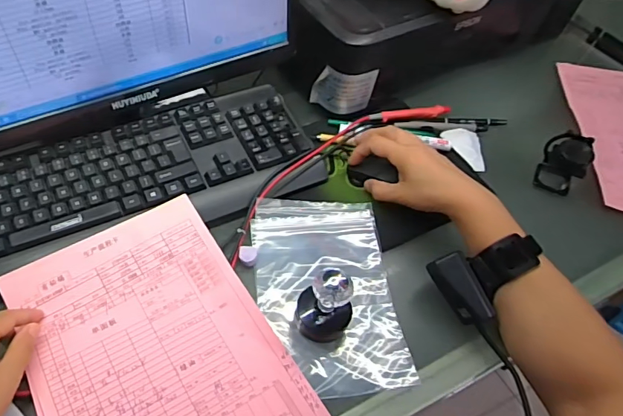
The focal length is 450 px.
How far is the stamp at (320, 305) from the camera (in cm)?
42.9
